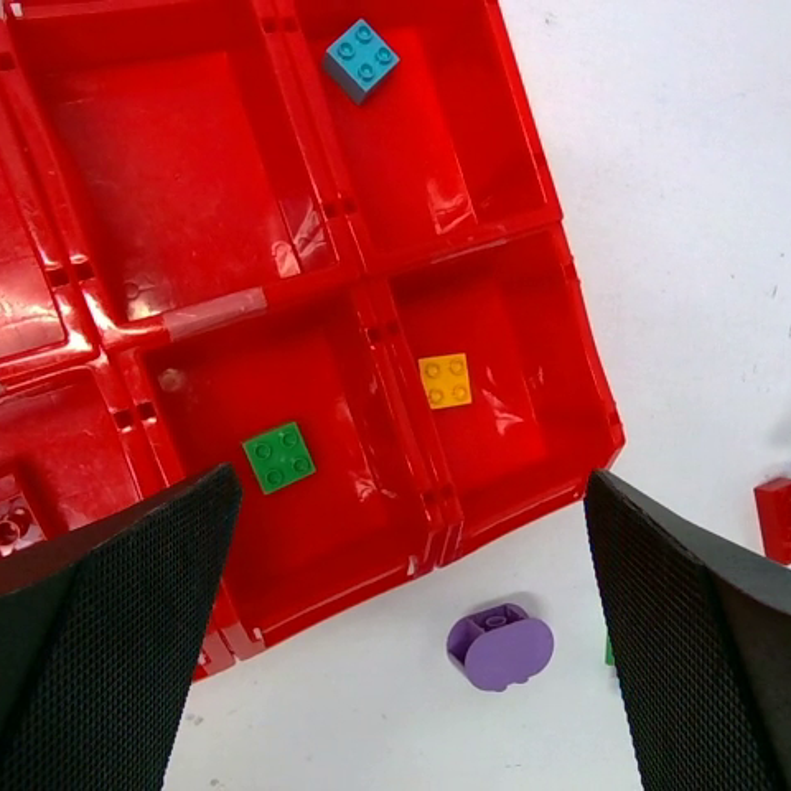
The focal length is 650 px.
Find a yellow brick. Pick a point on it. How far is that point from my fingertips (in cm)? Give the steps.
Where the fingertips would meet: pixel (408, 476), depth ≈ 14.9 cm
Yellow brick: pixel (445, 374), depth ≈ 39.3 cm
Ahead = object depth - fingertip depth = 39.3 - 14.9 = 24.4 cm
Right of the fingertips ≈ 1.3 cm
Down from the fingertips ≈ -3.3 cm
Distance = √(ahead² + right² + down²) = √(24.4² + 1.3² + (-3.3)²) = 24.7 cm
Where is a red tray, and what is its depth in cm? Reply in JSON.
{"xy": [182, 254], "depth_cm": 35.5}
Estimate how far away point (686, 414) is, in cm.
49.2
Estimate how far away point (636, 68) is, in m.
0.466
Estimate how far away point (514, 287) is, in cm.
40.5
